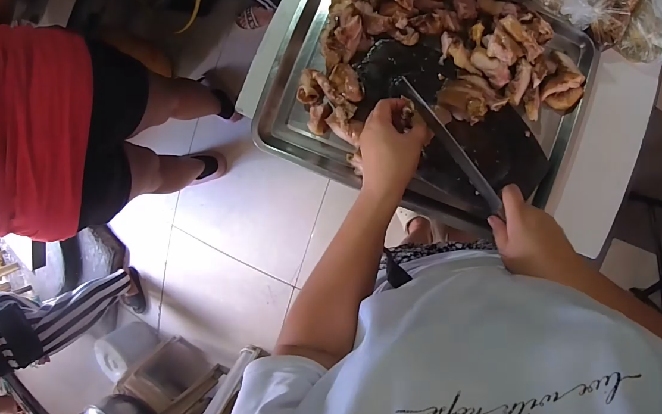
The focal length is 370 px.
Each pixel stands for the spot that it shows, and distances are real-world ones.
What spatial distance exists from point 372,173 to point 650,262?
139.8cm

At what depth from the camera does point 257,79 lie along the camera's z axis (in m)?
0.516

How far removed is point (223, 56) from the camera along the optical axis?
1293 mm

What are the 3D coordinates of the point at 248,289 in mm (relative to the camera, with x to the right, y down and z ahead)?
(-335, 329, 1408)

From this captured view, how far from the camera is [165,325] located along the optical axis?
164.4 cm

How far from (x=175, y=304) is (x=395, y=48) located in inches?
61.72

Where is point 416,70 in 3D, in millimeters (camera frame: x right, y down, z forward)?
(111, -182, 452)

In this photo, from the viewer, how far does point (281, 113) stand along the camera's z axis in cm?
51.9

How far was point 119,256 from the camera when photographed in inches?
63.26

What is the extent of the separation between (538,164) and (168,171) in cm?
98.4

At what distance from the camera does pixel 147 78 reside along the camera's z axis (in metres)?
0.747

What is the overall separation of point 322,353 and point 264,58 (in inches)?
16.26

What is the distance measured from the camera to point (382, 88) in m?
0.467

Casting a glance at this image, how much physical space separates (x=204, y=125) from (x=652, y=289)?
1958mm

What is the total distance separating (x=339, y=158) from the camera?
514 mm

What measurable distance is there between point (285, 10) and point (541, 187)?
45.8 cm

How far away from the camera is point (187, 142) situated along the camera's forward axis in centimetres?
143.2

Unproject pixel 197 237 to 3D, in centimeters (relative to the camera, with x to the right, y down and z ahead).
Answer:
(-55.7, 13.5, 144.7)
